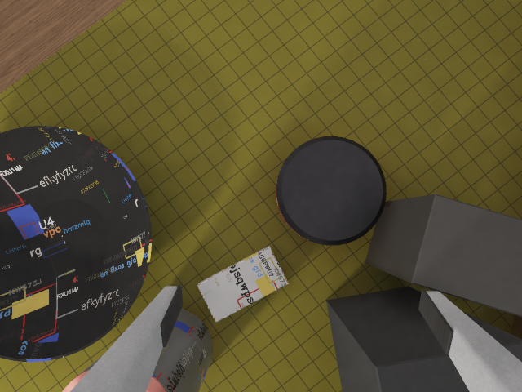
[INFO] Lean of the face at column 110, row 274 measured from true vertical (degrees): 56 deg
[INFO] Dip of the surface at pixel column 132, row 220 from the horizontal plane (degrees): 38 deg
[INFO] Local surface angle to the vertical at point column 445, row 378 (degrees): 90 deg
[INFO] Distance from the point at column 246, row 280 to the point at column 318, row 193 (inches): 3.6 in
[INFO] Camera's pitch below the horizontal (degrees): 86 deg
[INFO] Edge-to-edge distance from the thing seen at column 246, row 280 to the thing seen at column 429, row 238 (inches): 2.6 in
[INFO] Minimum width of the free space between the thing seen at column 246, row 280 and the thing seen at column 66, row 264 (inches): 1.7 in
